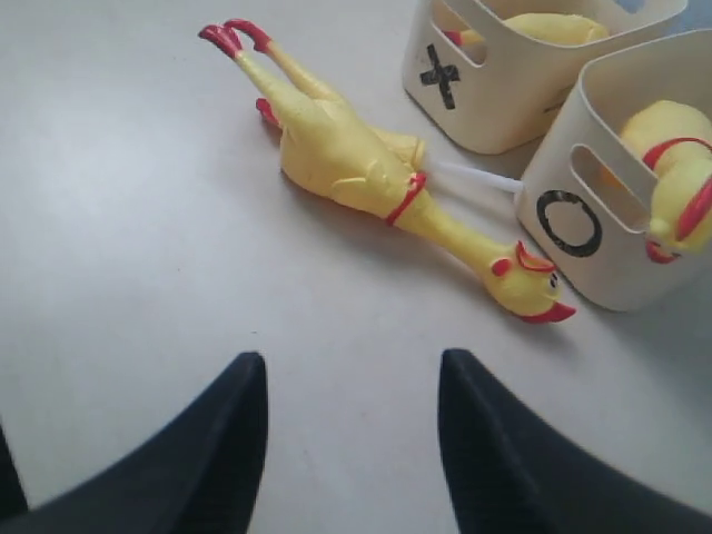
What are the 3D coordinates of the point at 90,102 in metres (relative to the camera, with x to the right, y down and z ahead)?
(-0.243, -0.130, 0.510)

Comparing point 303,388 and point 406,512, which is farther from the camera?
point 303,388

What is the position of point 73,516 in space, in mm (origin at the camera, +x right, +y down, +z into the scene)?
(-31, 31, 62)

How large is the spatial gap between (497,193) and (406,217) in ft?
0.461

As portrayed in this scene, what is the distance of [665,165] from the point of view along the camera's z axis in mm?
375

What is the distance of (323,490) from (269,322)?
0.410 feet

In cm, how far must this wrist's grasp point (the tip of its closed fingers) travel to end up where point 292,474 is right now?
27.2

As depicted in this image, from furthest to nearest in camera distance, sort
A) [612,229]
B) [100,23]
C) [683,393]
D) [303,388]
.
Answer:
1. [100,23]
2. [683,393]
3. [612,229]
4. [303,388]

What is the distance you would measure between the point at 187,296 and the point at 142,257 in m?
0.049

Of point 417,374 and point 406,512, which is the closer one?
point 406,512

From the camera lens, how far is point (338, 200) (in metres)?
0.452

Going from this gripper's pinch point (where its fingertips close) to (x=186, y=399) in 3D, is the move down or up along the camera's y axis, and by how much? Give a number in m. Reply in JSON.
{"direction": "down", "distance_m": 0.075}

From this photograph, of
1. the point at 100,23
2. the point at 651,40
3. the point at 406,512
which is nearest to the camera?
the point at 406,512

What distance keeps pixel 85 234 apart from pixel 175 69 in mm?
211

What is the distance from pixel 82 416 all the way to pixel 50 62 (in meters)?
0.352

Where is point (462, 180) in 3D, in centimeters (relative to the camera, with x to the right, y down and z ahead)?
(10.7, -6.2, 54.5)

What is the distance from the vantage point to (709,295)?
523 mm

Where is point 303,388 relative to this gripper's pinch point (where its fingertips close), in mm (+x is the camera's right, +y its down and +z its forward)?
(-36, 73, 274)

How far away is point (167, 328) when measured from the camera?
1.315 feet

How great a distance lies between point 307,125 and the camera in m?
0.433

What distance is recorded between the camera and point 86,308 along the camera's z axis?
39.8cm

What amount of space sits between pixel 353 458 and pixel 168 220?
23.8cm

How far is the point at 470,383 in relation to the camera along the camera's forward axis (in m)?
0.099

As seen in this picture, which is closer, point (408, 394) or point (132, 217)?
point (408, 394)

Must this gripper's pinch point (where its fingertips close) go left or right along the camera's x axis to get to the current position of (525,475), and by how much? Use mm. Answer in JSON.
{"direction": "right", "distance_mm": 23}

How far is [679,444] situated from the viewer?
429 mm

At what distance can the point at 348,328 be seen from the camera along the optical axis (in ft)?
1.407
